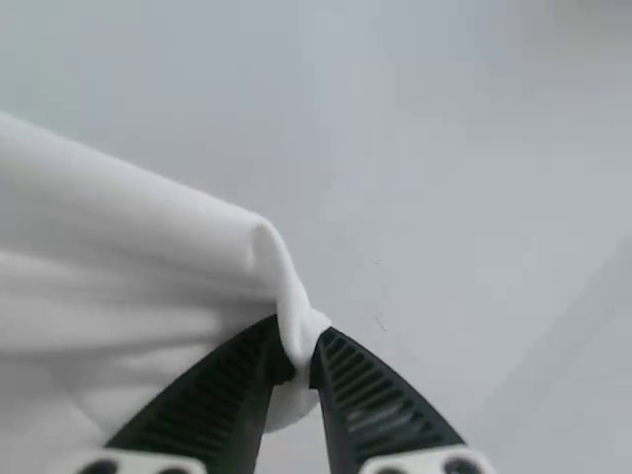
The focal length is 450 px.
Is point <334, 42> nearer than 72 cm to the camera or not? yep
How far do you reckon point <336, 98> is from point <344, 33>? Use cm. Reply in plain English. Estimated: 5 cm.
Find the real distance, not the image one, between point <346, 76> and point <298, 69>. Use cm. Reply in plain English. That's roughly 4 cm.
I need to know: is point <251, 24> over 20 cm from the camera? yep
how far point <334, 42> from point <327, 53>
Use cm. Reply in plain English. Close to 1 cm.
